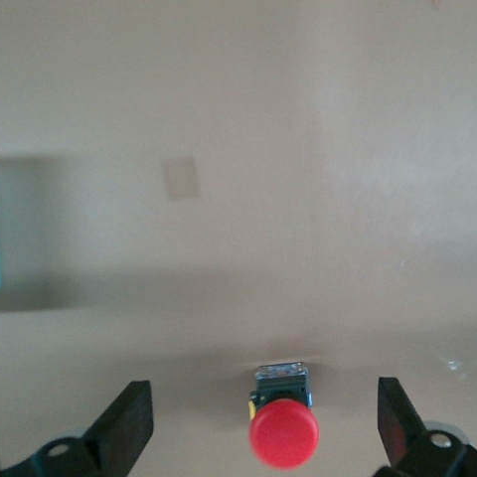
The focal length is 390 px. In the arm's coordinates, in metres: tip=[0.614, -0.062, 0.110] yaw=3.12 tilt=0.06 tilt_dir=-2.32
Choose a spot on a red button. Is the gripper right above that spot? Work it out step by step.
Red button: pixel (284, 429)
Going straight down, the gripper lands at: (270, 320)
Offset right in the image ≈ 0.008 m
Offset up in the image ≈ -0.043 m
Image right, in the arm's axes = (cos(yaw), sin(yaw)) = (cos(3.12), sin(3.12)) = (-1.000, 0.022)
Image up, in the arm's axes = (-sin(yaw), cos(yaw)) = (-0.022, -1.000)
Move = offset right · image right + offset up · image up = 0.008 · (-1.000, 0.022) + (-0.043) · (-0.022, -1.000) = (-0.007, 0.043) m
Target = tip + move = (0.614, -0.062) + (-0.007, 0.043) = (0.607, -0.019) m
Distance to move = √((-0.007)² + 0.043²) = 0.044 m
Lined up (within 0.02 m)? 0.044 ≥ 0.02, so no
